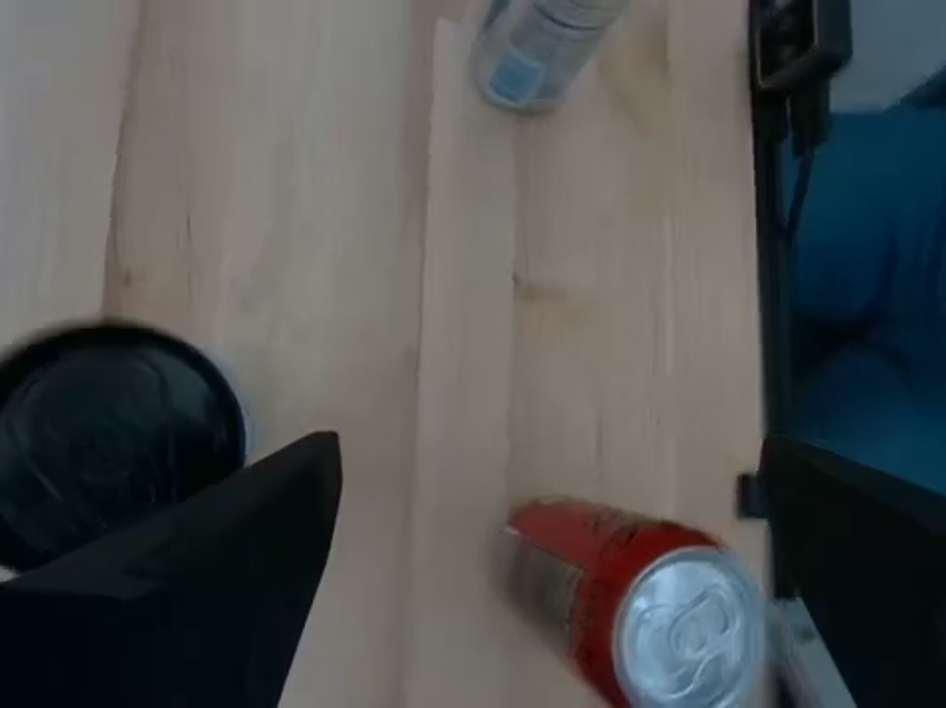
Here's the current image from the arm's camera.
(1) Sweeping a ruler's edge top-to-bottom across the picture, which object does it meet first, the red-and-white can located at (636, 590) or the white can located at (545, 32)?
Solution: the white can
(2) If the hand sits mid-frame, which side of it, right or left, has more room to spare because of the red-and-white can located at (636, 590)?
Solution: left
